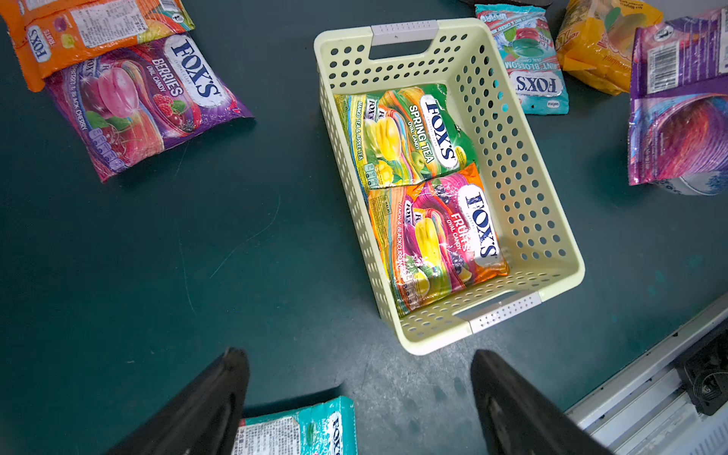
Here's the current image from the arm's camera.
> To make the orange packet at (61, 32) bump the teal packet at (317, 430) by a sideways shove, should the shove go leftward or rightward, as the camera sees it?
rightward
> Should the camera swing left or right to carry the orange packet at (61, 32) away from the centre of the view?
right
